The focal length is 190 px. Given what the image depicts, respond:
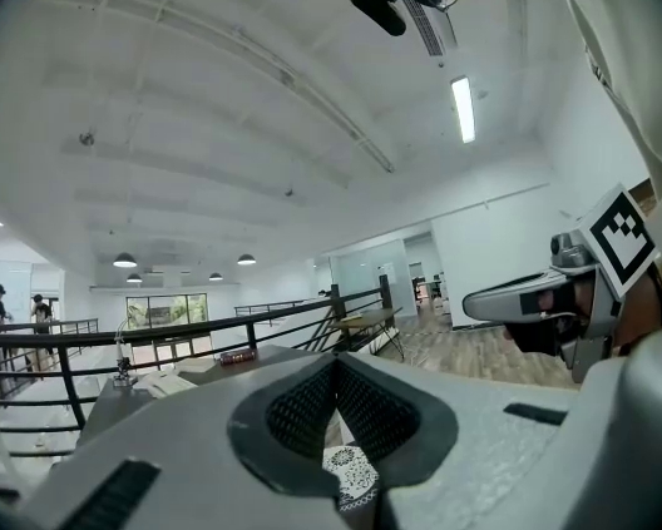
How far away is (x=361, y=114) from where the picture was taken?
2286mm

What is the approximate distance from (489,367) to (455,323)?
168.6 cm

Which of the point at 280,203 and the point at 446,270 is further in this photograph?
the point at 280,203

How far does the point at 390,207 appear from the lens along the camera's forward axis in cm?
389.1

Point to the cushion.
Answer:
[350,476]

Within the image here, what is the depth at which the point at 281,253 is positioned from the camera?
6125mm

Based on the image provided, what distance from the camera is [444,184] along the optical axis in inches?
124.76

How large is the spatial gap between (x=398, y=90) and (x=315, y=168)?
2.095 meters

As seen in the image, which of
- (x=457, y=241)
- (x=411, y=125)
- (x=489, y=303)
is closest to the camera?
(x=489, y=303)

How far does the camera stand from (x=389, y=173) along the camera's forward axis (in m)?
3.846

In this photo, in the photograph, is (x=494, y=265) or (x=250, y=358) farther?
(x=494, y=265)

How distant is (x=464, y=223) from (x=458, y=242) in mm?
370

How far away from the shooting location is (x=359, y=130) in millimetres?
2529

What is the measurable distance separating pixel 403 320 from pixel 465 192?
3.563 metres

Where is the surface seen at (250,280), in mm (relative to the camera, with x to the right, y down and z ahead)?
(-2991, 565, 6698)

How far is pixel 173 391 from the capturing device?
1.820 ft

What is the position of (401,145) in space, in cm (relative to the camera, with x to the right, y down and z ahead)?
(136.2, -228.8, 315.3)

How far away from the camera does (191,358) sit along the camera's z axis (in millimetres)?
1028
